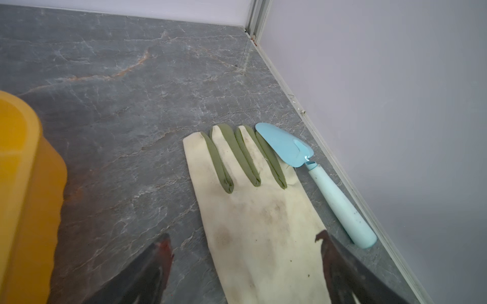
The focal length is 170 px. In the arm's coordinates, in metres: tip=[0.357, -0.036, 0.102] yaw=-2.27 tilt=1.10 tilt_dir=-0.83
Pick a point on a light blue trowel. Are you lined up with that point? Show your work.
Light blue trowel: pixel (329, 189)
Spot straight below the gripper: (224, 258)
Error right in the picture ≈ 0.128 m
Error up in the picture ≈ 0.073 m
Picture right, in the arm's axes = (cos(yaw), sin(yaw)) = (cos(-2.27), sin(-2.27)) = (-0.644, -0.765)
Picture up, in the arm's axes = (-sin(yaw), cos(yaw)) = (0.765, -0.644)
Move = error right × picture right + error up × picture up = 0.128 × (-0.644, -0.765) + 0.073 × (0.765, -0.644) = (-0.027, -0.145) m
Target = tip + move = (0.357, -0.036) + (-0.027, -0.145) = (0.330, -0.181) m
Length of the move = √((-0.027)² + (-0.145)²) = 0.147 m
Lined up (within 0.02 m)? 0.147 ≥ 0.02, so no
